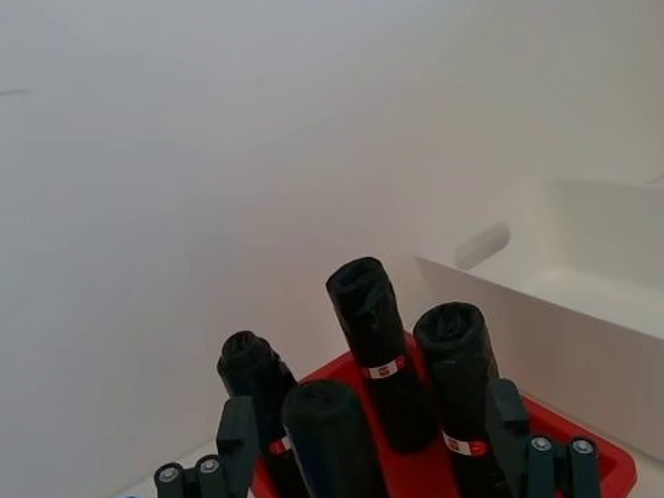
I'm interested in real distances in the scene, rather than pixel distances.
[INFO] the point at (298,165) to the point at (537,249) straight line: 28.2 centimeters.
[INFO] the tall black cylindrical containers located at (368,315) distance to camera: 39.3 centimeters.
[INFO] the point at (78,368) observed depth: 48.2 centimeters.
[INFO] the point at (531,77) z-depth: 63.9 centimeters.
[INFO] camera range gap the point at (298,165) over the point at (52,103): 10.2 centimeters.
